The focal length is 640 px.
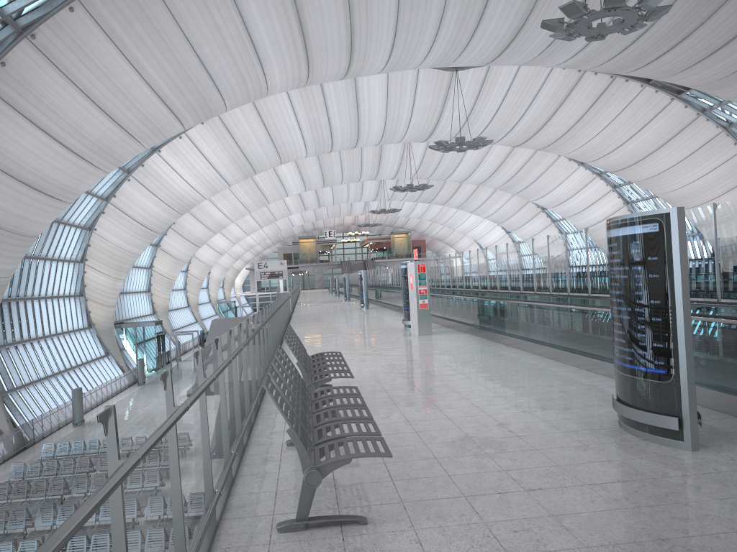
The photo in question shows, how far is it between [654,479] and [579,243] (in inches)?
353

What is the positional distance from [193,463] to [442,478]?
179 centimetres

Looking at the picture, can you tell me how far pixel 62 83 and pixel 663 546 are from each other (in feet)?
81.3

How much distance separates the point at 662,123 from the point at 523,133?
9359 millimetres

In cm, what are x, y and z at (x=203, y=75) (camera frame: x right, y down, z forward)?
(-666, -809, 2575)

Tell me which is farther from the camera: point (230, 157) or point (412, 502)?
point (230, 157)

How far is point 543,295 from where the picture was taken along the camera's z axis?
46.0 feet

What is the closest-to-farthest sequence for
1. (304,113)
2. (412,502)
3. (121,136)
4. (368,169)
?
(412,502), (121,136), (304,113), (368,169)

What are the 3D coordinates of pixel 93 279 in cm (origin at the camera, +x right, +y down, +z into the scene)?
(-1859, 27, 4310)

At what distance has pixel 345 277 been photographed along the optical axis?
43.3 meters

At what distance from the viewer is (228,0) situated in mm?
22945

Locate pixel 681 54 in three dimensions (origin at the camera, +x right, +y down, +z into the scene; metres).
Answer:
(14.76, -10.44, 30.12)

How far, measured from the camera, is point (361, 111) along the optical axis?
42.6 m

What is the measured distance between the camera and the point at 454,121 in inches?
1789

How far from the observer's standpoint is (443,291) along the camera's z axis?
24138mm

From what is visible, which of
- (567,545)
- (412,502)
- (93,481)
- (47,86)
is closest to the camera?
(93,481)

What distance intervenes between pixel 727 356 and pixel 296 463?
4189 mm

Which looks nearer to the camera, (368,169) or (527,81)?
(527,81)

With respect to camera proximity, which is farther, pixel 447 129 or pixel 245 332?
pixel 447 129

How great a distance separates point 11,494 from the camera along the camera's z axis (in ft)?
5.02

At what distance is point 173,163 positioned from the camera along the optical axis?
41.0m

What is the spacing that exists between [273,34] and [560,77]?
75.8 ft

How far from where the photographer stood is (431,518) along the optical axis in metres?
3.85
